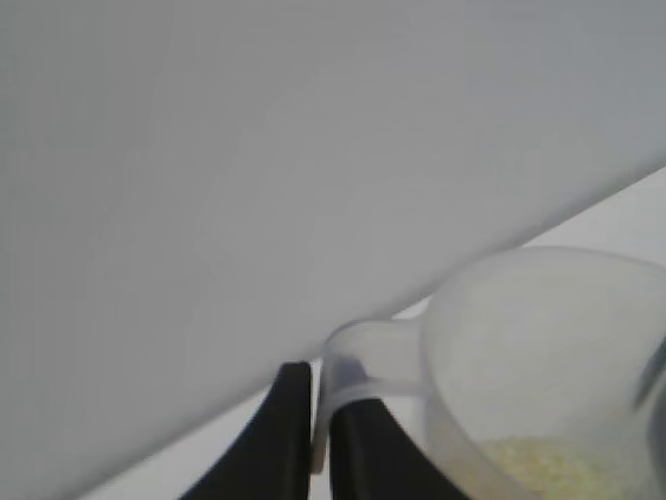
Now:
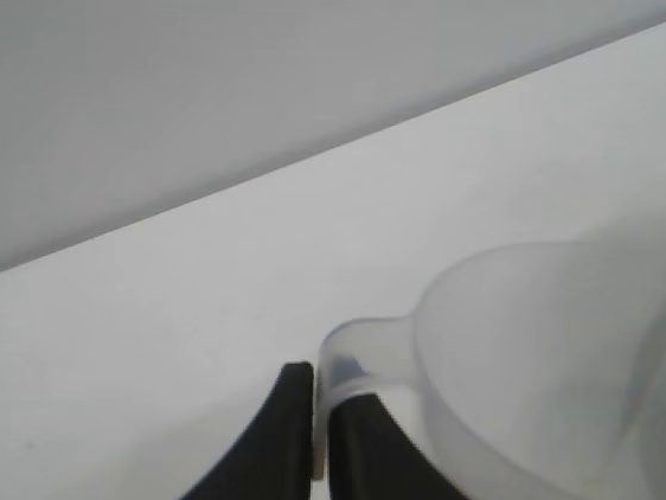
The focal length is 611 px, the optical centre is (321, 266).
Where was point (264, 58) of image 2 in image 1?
[254, 279]
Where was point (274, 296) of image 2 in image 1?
hidden
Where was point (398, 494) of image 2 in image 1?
on the gripper
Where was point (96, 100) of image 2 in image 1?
[112, 334]
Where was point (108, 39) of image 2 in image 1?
[120, 286]
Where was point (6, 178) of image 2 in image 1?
[34, 411]
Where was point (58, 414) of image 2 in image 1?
out of view
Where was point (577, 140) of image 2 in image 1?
[542, 315]
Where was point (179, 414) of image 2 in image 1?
out of view
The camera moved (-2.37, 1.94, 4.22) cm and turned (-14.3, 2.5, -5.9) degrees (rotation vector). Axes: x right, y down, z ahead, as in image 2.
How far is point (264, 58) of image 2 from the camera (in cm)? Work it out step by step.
Match in image 1: (254, 279)
Lens distortion: small
Without the rotation = (254, 279) rotated by (14.3, -2.5, 5.9) degrees = (232, 115)
Parallax in y = 115 - 58 = 57 px
Pixels from centre = 115 - 266 = -151 px
Depth = (focal length * move down - pixels from centre * move ahead) / parallax = (611 * 1.94 - (-151) * 4.22) / 57 = (1185.34 - (-637.22)) / 57 = 1822.56 / 57 = 32.0 cm
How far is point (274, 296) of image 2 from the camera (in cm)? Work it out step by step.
Match in image 1: hidden, so can't triangulate
Depth by eye ≈ 29.4 cm
